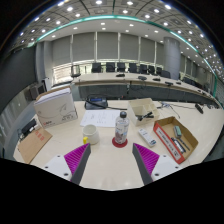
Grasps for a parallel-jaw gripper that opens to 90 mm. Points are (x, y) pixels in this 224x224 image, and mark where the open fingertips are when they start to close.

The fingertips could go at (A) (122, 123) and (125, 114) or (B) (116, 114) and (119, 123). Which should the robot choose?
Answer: A

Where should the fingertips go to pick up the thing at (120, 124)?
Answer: [[115, 118], [129, 120]]

